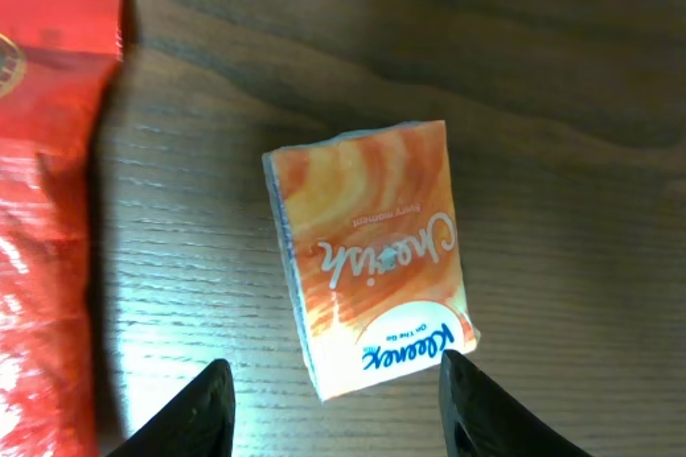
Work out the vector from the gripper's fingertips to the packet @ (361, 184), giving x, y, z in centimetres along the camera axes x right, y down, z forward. (1.0, -4.9, 2.2)
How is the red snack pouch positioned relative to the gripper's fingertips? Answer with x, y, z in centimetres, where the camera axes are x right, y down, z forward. (-7.7, -7.8, 1.0)
